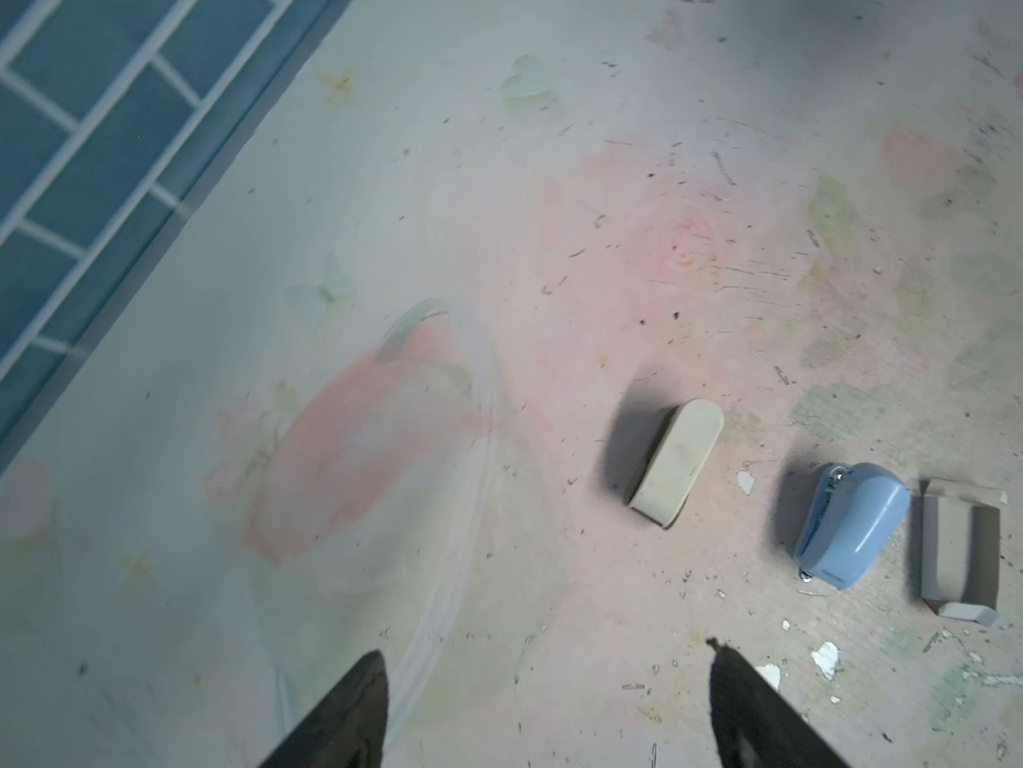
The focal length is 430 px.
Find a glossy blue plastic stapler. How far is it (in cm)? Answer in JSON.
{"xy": [859, 507], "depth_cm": 20.9}
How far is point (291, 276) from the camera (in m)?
0.290
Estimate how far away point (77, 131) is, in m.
0.263
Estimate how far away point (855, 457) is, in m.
0.246
